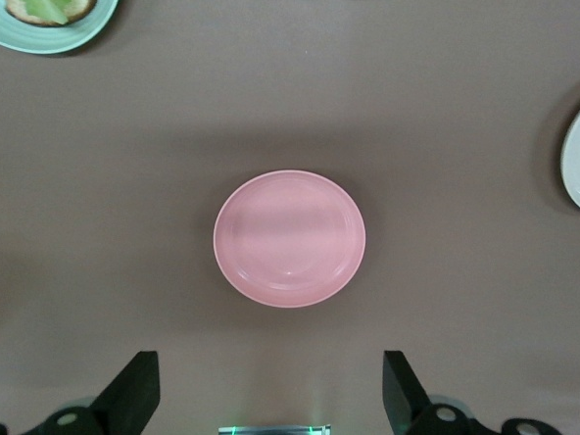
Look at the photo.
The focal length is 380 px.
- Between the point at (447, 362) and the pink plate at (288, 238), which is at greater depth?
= point at (447, 362)
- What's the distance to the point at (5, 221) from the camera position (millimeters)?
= 495
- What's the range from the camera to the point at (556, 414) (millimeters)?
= 672
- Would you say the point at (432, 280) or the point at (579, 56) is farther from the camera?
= point at (432, 280)
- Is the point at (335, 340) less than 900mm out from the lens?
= yes
